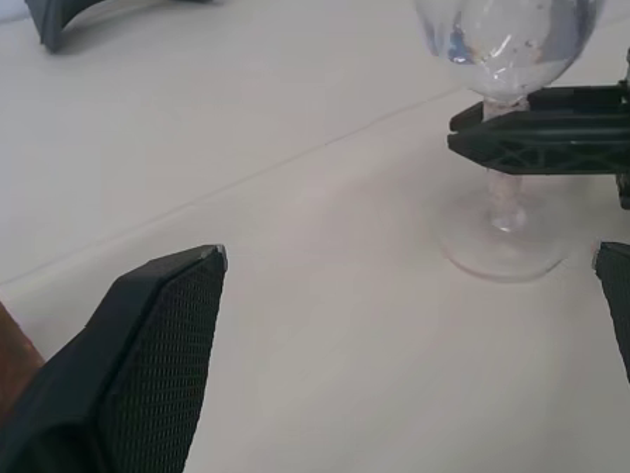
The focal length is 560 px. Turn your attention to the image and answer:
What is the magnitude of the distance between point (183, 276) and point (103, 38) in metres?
0.493

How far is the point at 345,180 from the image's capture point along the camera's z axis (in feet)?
1.036

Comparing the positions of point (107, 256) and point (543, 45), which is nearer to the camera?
point (543, 45)

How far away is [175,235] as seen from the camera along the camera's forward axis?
29.8cm

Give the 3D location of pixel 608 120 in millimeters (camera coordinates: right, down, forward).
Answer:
(109, -43, 195)

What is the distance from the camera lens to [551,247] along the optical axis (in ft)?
0.841

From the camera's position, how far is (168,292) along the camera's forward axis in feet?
0.253

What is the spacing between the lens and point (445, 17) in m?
0.183

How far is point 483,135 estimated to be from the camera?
215 mm

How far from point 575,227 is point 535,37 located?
0.404 feet

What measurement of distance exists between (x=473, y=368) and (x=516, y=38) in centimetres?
12.6

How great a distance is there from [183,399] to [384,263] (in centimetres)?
19.0

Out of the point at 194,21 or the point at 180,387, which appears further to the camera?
the point at 194,21

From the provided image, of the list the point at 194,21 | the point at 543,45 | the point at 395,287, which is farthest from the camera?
the point at 194,21

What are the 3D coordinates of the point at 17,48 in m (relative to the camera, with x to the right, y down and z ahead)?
(-0.266, -0.169, 0.509)

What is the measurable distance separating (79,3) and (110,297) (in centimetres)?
50.1

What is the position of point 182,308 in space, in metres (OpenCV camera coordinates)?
(-0.019, 0.010, 0.082)

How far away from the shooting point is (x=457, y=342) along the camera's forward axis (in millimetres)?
227

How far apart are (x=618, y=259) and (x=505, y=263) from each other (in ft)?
0.546

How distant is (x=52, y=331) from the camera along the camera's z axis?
25.8cm

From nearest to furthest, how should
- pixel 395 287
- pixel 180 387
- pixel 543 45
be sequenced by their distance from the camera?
pixel 180 387 → pixel 543 45 → pixel 395 287

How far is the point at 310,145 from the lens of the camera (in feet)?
1.140

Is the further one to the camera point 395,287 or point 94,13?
point 94,13
